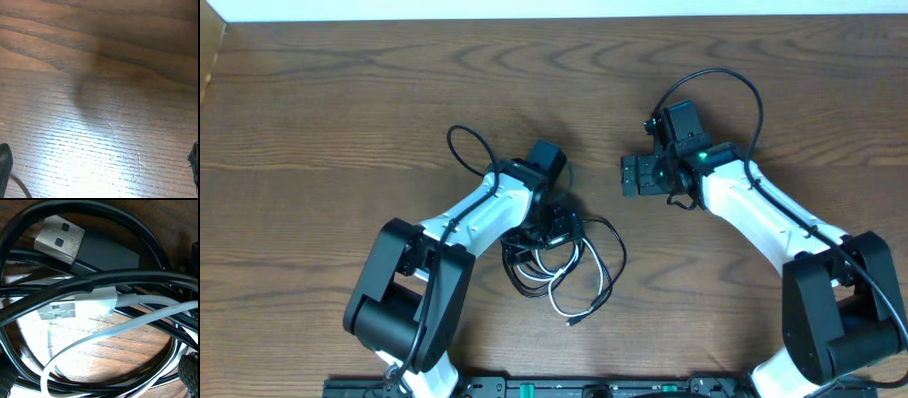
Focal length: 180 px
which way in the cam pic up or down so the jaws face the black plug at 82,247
Up.
